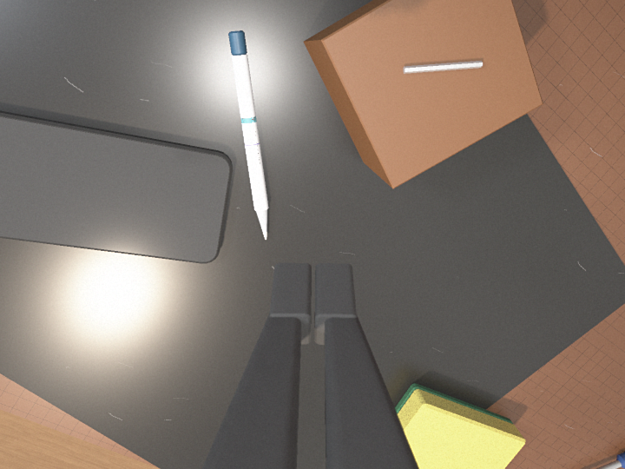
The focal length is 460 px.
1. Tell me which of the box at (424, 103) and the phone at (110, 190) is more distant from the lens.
phone
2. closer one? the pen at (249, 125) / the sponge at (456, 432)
pen
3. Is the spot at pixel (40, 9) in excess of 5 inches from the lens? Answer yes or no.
yes
